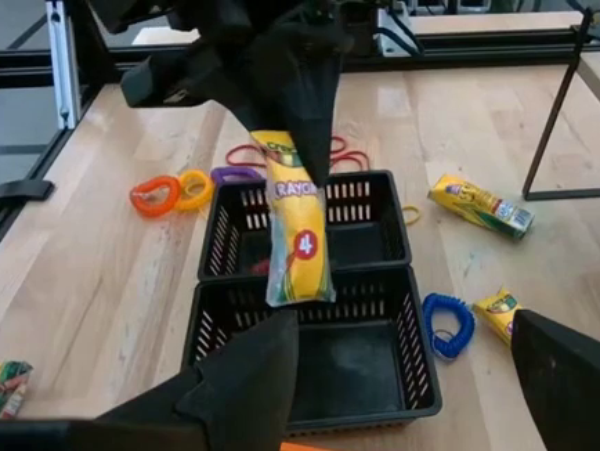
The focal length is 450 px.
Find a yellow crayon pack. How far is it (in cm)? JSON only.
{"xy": [470, 201], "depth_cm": 41.4}
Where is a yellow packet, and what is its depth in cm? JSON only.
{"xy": [297, 262], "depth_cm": 23.2}
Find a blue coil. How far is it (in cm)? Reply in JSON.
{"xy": [448, 347], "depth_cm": 33.3}
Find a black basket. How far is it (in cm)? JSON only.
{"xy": [365, 371], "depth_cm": 32.8}
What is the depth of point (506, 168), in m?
0.484
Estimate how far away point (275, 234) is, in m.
0.236
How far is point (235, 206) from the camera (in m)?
0.401
